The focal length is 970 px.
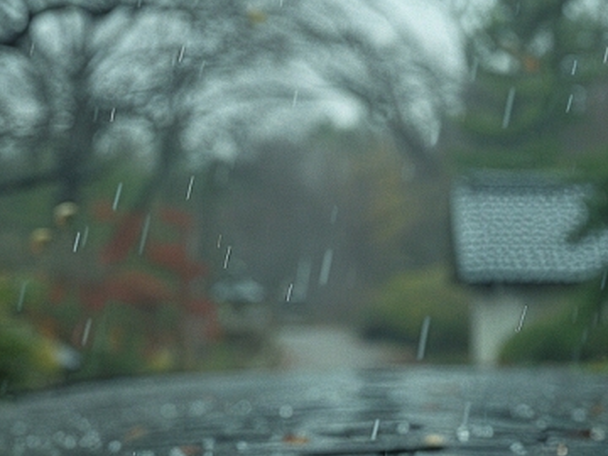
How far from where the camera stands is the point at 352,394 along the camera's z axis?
28.6 feet

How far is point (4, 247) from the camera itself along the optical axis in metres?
25.8

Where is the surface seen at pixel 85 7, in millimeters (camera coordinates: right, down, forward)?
(-2468, -2486, 11118)

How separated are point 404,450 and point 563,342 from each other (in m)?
14.0

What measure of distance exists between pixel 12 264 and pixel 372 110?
1114cm

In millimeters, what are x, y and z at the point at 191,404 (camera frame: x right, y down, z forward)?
(-974, 1532, 8378)

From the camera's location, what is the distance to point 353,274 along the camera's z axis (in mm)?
45810

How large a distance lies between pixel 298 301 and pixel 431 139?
1754 cm

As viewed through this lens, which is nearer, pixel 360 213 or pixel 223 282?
pixel 223 282

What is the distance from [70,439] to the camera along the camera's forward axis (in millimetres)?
5822

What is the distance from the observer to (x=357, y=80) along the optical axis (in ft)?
91.1

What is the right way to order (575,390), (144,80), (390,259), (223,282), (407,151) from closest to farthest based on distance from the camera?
(575,390), (144,80), (223,282), (407,151), (390,259)

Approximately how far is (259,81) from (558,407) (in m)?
18.1

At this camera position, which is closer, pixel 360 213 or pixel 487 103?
pixel 487 103

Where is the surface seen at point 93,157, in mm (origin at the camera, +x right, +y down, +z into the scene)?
(-4523, -1503, 21054)

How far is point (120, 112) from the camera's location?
41.6 ft

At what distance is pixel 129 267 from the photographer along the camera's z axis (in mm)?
20627

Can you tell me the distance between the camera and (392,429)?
17.9 feet

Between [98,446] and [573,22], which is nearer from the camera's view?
[98,446]

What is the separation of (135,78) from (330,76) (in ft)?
33.3

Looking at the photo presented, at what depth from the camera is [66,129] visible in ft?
42.9

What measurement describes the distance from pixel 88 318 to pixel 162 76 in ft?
16.5

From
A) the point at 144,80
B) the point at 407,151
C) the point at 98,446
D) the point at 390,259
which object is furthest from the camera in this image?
the point at 390,259
